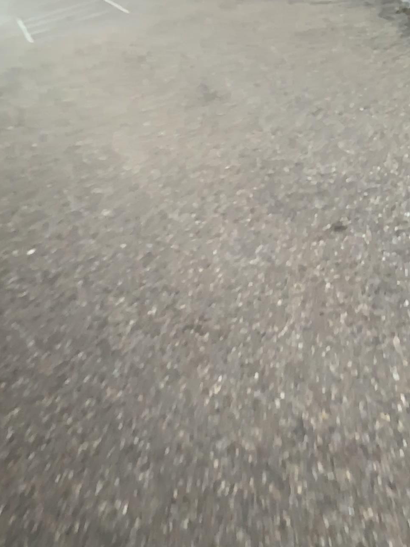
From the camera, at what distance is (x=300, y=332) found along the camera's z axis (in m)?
2.15

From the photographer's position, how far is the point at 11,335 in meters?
2.51

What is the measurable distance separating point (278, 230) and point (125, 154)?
1437 mm

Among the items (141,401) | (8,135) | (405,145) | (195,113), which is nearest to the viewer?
(141,401)

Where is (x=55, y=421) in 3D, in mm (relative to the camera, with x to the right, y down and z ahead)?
(-453, 449, 2041)

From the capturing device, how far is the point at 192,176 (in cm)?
336

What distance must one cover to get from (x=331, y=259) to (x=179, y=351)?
67 cm

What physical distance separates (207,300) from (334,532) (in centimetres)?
105

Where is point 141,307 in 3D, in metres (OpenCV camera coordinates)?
(-0.23, 0.12, 2.47)

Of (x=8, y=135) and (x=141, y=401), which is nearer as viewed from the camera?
(x=141, y=401)

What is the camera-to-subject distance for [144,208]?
10.4 ft

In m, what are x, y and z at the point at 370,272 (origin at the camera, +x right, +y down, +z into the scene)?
(0.56, 0.00, 2.34)

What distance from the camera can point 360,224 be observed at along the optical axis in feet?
8.63

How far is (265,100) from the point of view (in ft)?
13.5

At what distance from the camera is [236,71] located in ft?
15.7

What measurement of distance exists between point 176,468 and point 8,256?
1668mm

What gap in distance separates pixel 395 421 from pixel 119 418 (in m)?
0.78

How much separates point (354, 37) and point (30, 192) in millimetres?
2674

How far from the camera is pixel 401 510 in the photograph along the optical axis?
1.53 meters

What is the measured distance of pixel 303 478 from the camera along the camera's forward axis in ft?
5.46

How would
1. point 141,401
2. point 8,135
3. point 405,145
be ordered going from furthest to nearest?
point 8,135
point 405,145
point 141,401

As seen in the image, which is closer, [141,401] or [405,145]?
[141,401]

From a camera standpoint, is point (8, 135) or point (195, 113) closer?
point (195, 113)
